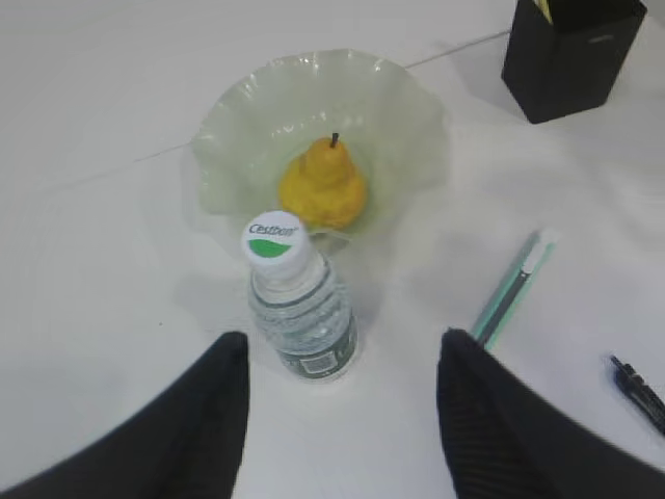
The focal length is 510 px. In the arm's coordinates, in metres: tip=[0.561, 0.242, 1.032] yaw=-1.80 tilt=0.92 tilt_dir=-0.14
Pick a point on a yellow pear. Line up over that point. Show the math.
Yellow pear: at (322, 186)
Going straight down, the gripper lands at: (379, 485)
Error right in the image ~ -0.035 m
Error up in the image ~ 0.204 m
Image right, in the arm's axes = (cos(yaw), sin(yaw)) = (cos(-1.80), sin(-1.80)) = (-0.227, -0.974)
Image up, in the arm's axes = (-sin(yaw), cos(yaw)) = (0.974, -0.227)
Move = error right * image right + error up * image up = -0.035 * (-0.227, -0.974) + 0.204 * (0.974, -0.227) = (0.207, -0.012) m
New position = tip + move = (0.561, 0.242) + (0.207, -0.012) = (0.768, 0.230) m
Distance to move = sqrt(0.207**2 + (-0.012)**2) = 0.207 m
Lined up before moving (within 0.02 m)? 0.207 >= 0.02, so no
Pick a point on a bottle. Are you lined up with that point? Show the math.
Bottle: at (298, 296)
Going straight down, the gripper lands at: (379, 485)
Error right in the image ~ -0.035 m
Error up in the image ~ 0.075 m
Image right, in the arm's axes = (cos(yaw), sin(yaw)) = (cos(-1.80), sin(-1.80)) = (-0.227, -0.974)
Image up, in the arm's axes = (-sin(yaw), cos(yaw)) = (0.974, -0.227)
Move = error right * image right + error up * image up = -0.035 * (-0.227, -0.974) + 0.075 * (0.974, -0.227) = (0.081, 0.017) m
New position = tip + move = (0.561, 0.242) + (0.081, 0.017) = (0.642, 0.259) m
Distance to move = sqrt(0.081**2 + 0.017**2) = 0.083 m
Lined up (within 0.02 m)? 0.083 >= 0.02, so no
